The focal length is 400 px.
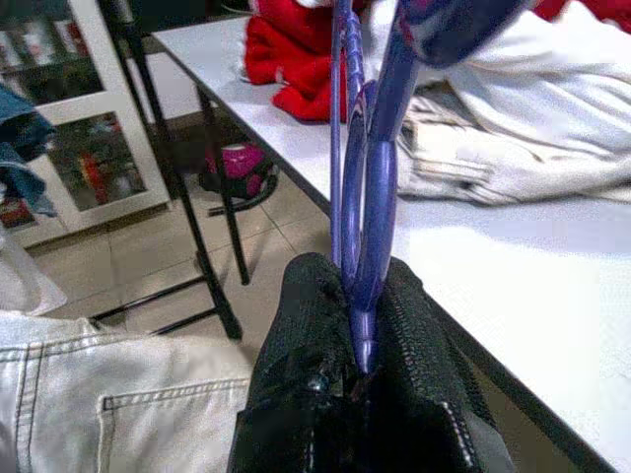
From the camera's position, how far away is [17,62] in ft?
3.45

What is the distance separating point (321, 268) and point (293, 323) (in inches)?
0.63

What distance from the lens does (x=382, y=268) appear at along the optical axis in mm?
69

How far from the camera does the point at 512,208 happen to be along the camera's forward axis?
0.29 meters

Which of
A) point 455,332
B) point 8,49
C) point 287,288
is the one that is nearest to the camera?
point 287,288

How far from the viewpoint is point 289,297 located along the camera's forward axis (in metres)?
0.07

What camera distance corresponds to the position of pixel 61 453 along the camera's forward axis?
0.24m

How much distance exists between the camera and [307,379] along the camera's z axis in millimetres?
58

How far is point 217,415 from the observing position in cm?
30.8

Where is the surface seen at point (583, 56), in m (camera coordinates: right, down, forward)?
(0.182, -0.121, 0.268)

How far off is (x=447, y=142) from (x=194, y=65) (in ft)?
1.54

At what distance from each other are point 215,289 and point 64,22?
0.82 meters

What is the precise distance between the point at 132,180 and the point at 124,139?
15.5cm

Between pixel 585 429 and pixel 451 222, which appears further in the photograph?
pixel 451 222

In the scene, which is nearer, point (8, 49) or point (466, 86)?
point (466, 86)

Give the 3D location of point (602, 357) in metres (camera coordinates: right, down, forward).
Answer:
(0.151, 0.064, 0.208)

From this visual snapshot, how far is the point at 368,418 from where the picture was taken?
62 millimetres

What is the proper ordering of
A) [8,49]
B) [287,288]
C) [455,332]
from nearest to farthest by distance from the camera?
[287,288], [455,332], [8,49]

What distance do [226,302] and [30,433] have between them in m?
0.75

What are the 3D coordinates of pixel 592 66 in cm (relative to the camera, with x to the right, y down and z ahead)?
(18.6, -11.3, 26.5)

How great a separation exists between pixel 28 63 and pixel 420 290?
4.423 ft

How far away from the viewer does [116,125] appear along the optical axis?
1.23 metres

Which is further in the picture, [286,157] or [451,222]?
[286,157]
